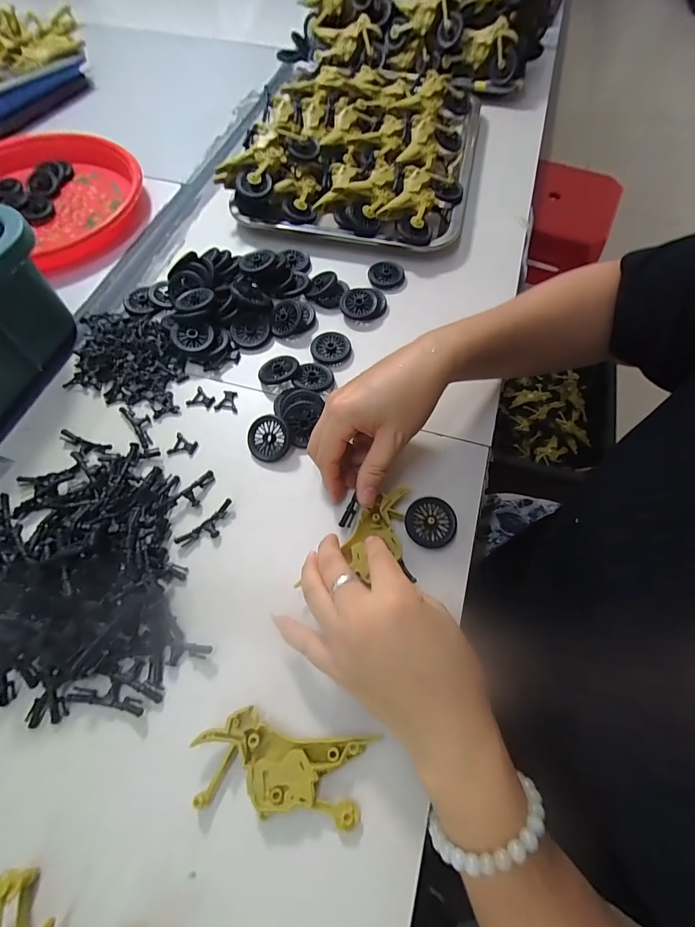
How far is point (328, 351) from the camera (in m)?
0.380
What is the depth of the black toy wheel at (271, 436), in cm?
33.3
